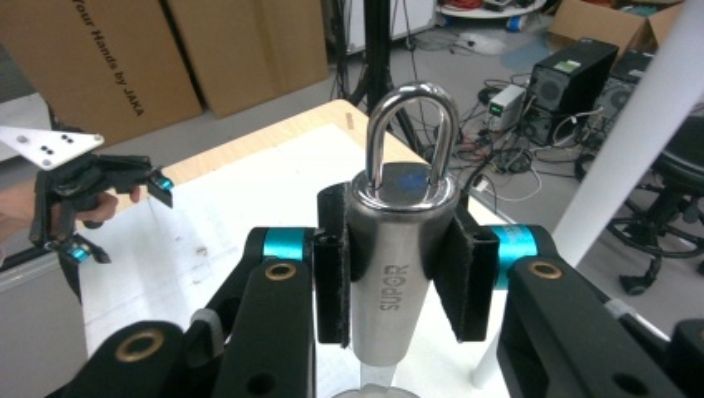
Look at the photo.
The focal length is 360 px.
Which one is more in the foreground, the point at (22,95) or the point at (346,272)?
the point at (346,272)
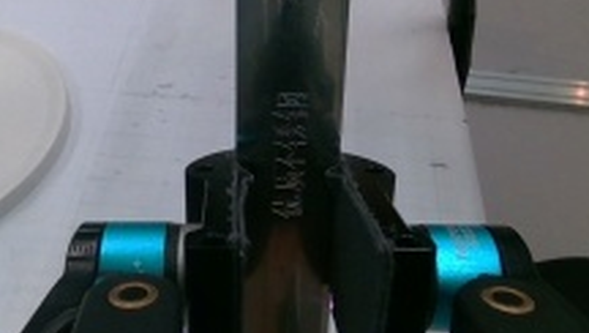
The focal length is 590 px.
Which one is more in the foreground, the point at (44,200) or the point at (451,9)?
the point at (44,200)
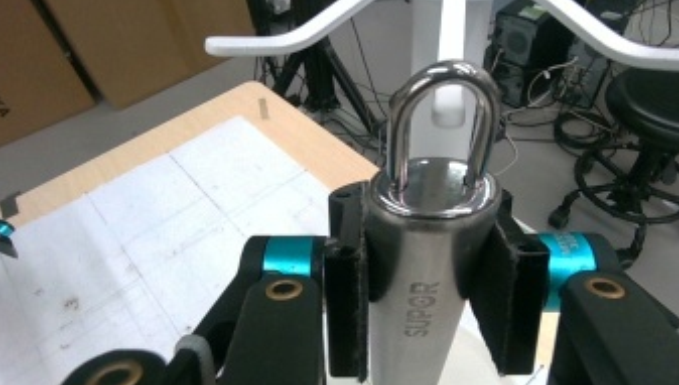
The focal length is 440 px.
Which one is more in the foreground, the point at (595,200) or the point at (220,119)?
the point at (220,119)
